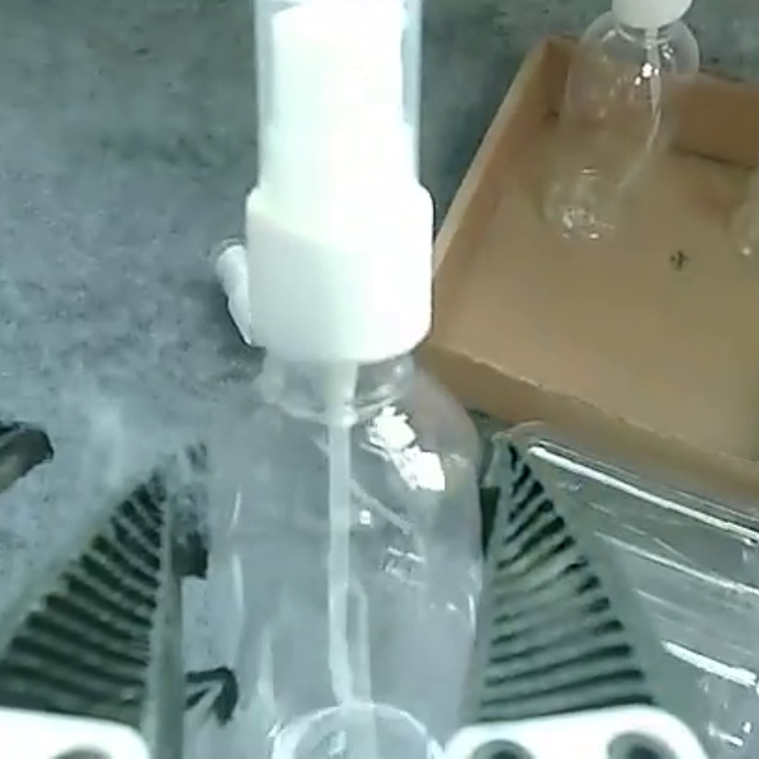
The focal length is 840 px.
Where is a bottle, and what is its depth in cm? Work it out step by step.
Pixel: (635, 56)
Edge pixels: (579, 42), (696, 72)
Size in pixels = sqrt((696 - 579)^2 + (72 - 42)^2) = 121 px
Actual size ≈ 3.9 cm
Depth = focal length * actual size / size in pixels = 840 * 3.9 / 121 = 27.1 cm
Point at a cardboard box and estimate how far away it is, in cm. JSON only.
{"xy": [739, 382], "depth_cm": 30.7}
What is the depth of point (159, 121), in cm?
39.9
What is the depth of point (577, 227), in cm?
34.6
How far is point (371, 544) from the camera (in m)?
0.12
